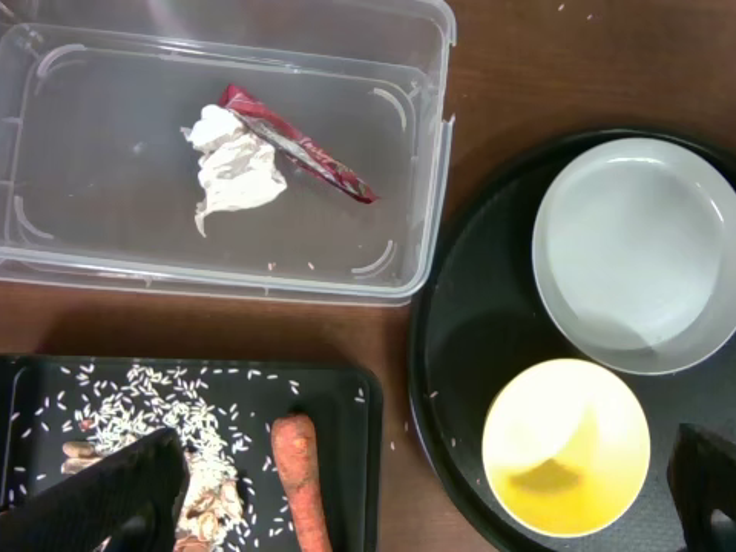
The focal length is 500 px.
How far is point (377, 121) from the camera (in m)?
0.40
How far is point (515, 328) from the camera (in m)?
0.39
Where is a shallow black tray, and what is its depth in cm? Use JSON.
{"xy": [6, 384], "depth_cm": 33.8}
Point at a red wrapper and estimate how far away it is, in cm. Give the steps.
Location: (258, 117)
Edges: (223, 92), (371, 202)
Apparent size = √((371 - 223)² + (202 - 92)²) = 184 px
True size ≈ 13.2 cm
Distance from the camera = focal length × true size / apparent size = 500 × 13.2 / 184 = 35.9 cm
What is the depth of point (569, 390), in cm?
37.8
